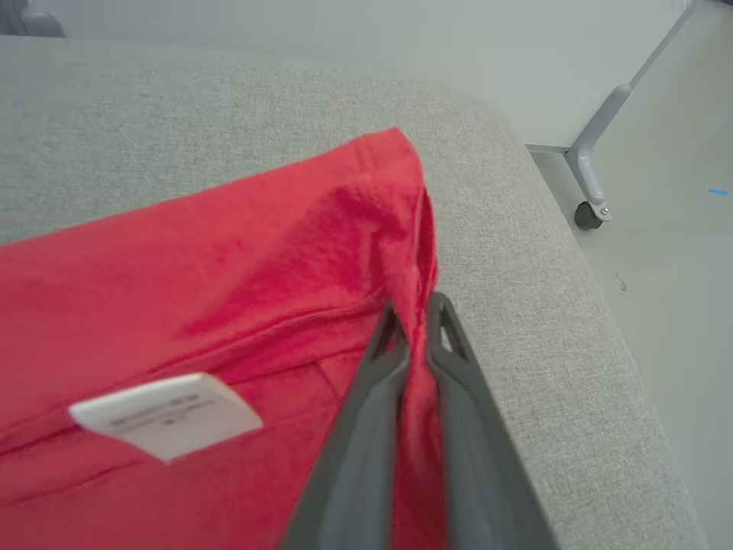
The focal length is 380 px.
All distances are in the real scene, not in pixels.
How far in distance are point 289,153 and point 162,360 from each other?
15.0cm

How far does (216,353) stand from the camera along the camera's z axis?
0.496 ft

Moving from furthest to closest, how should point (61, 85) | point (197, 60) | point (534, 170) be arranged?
point (534, 170) → point (197, 60) → point (61, 85)

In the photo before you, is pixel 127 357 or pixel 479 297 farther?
pixel 479 297

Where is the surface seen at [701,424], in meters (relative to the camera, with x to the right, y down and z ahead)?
(0.683, 0.307, 0.694)

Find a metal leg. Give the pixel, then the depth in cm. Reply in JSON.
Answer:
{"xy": [601, 122], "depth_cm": 75.5}

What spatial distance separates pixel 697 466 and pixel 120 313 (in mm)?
919

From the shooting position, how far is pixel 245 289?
162 mm

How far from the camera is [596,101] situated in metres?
0.710

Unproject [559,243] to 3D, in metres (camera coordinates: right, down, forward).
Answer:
(0.144, -0.024, 0.270)

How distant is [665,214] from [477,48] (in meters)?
0.848

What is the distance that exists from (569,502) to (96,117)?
334 millimetres

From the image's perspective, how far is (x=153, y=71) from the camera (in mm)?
271

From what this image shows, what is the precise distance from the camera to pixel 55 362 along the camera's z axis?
0.144m

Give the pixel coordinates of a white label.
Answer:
(167, 415)

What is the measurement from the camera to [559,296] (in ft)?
0.782

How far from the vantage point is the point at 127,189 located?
0.684ft

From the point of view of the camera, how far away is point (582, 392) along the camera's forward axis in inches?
8.06

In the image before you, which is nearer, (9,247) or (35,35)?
(9,247)
